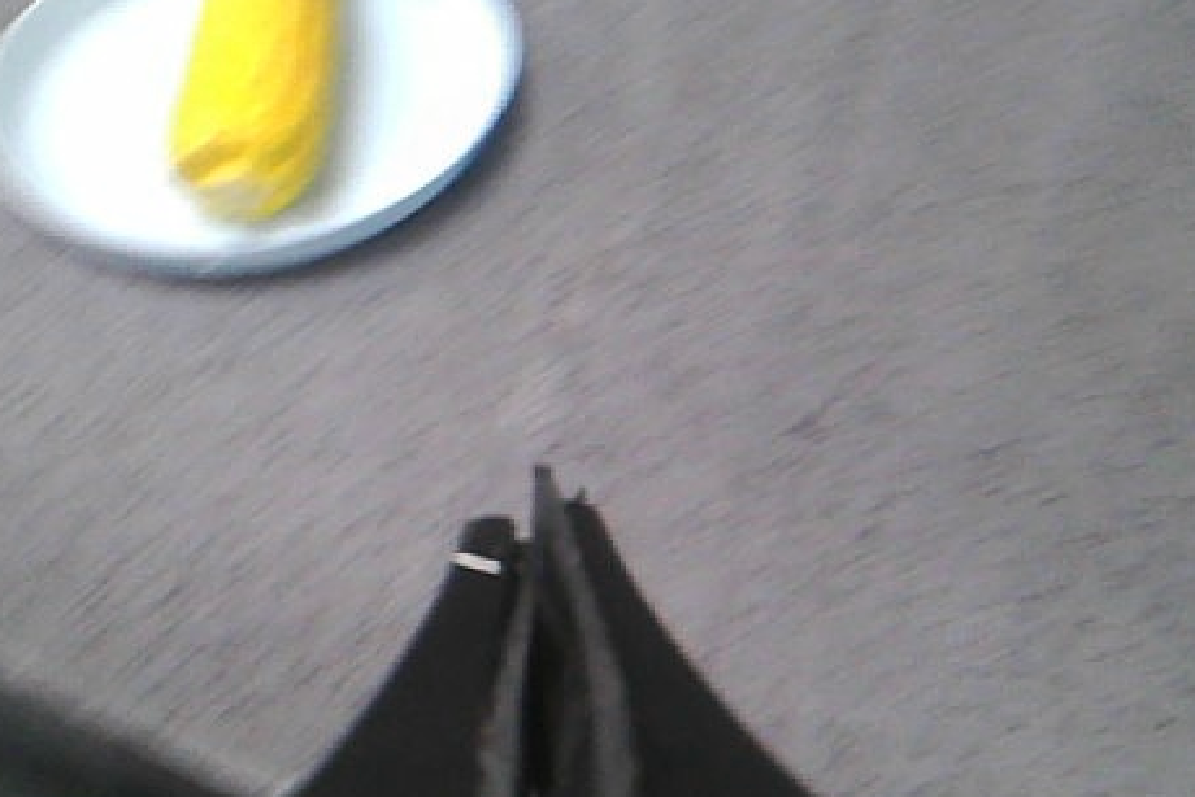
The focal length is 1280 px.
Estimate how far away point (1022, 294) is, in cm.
40.6
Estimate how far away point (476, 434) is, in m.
0.368
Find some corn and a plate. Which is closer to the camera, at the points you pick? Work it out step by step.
Corn: at (258, 24), depth ≈ 42.4 cm
Plate: at (419, 58), depth ≈ 48.3 cm
Comparison: 42.4 < 48.3
Closer to the camera: corn
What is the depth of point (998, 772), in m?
0.301
